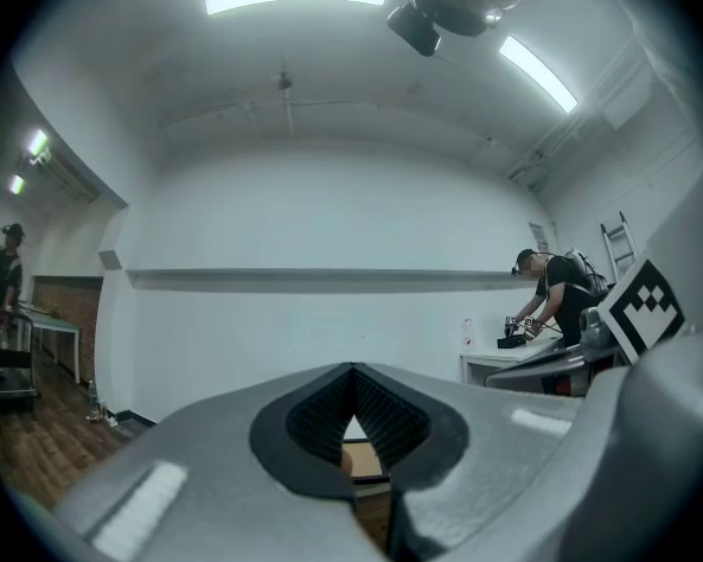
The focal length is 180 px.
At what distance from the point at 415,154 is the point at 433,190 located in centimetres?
53.2

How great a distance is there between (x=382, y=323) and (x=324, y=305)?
44.1 cm

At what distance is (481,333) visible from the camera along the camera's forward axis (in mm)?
1342

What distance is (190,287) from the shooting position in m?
1.17

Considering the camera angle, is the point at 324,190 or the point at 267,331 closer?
the point at 267,331

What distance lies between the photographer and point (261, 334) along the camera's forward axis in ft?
3.82

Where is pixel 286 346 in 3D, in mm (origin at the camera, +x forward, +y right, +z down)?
(1165, -450, 460)

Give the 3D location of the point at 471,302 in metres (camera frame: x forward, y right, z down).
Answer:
(1.405, 1.053, 0.201)

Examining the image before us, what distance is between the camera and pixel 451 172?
1654mm

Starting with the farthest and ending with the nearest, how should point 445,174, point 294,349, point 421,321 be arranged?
point 445,174 → point 421,321 → point 294,349

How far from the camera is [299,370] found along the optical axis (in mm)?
1128

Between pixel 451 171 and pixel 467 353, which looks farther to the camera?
pixel 451 171

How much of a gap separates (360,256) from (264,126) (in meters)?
1.69

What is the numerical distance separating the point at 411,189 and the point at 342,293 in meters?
1.15

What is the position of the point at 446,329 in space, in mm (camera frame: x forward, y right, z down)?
(1322, 760, 391)

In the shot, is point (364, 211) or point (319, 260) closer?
point (319, 260)

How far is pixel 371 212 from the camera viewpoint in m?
1.37

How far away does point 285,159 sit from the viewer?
4.662ft

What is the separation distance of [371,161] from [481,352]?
1956 mm

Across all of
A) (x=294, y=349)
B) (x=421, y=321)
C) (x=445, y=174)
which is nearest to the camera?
(x=294, y=349)

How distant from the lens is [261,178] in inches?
52.66

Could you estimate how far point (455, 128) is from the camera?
1.38 metres

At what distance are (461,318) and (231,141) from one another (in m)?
2.93
